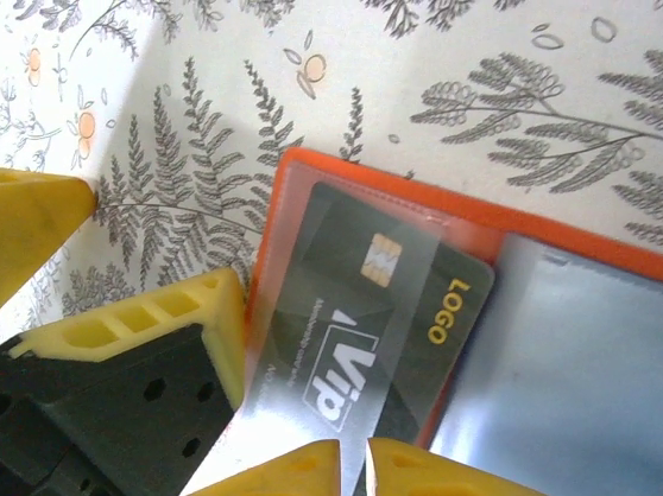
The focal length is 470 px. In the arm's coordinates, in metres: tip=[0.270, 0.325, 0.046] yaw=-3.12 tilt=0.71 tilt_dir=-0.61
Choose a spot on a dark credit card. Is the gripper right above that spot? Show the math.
Dark credit card: pixel (422, 316)
Where the gripper would land: (420, 418)
Offset right in the picture ≈ 0.002 m
Offset up in the picture ≈ 0.027 m
Picture right, in the arm's axes = (cos(yaw), sin(yaw)) = (cos(-3.12), sin(-3.12)) = (-1.000, -0.022)
Picture up, in the arm's axes = (-sin(yaw), cos(yaw)) = (0.022, -1.000)
Move = offset right × picture right + offset up × picture up = 0.002 × (-1.000, -0.022) + 0.027 × (0.022, -1.000) = (-0.001, -0.027) m
Goal = tip + move = (0.270, 0.325) + (-0.001, -0.027) = (0.269, 0.298) m
Length of the move = √((-0.001)² + (-0.027)²) = 0.027 m
Lined up (within 0.02 m)? 0.027 ≥ 0.02, so no
